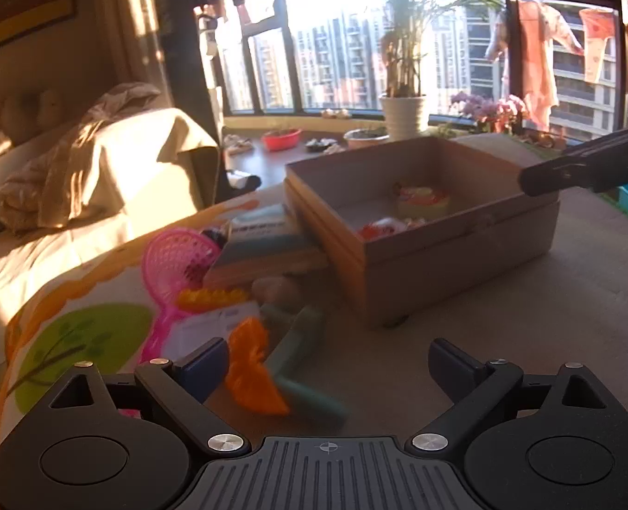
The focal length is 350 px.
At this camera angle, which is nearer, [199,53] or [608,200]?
[608,200]

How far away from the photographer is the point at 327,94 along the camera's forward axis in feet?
9.740

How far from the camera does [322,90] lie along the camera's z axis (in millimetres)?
2975

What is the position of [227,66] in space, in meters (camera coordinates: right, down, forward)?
(-1.048, -2.234, 3.611)

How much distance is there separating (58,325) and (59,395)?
0.290 metres

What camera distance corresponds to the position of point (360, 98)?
277.9cm

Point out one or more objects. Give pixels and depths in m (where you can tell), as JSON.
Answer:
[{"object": "open cardboard box", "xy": [460, 248], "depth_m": 0.223}, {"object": "pink scoop net", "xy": [177, 262]}, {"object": "teal toy", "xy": [298, 346], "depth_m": 0.206}, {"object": "orange toy", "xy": [251, 378], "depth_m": 0.172}, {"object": "pale cloth", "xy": [511, 346], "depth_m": 0.196}, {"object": "book", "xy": [266, 240], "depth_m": 0.278}]

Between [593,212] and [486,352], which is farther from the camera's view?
[593,212]

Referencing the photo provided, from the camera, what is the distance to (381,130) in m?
2.362

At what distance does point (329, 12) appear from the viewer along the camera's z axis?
2445mm

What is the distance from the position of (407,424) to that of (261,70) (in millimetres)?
3802

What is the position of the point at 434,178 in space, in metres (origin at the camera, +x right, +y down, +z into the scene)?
(0.150, -0.097, 0.410)

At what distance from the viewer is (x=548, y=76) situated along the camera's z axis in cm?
151.4

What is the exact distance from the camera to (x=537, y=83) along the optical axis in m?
1.581

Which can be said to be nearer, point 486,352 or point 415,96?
point 486,352

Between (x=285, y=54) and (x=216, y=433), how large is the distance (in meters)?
3.473

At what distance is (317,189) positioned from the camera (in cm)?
38.2

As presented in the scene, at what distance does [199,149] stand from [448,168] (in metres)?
0.714
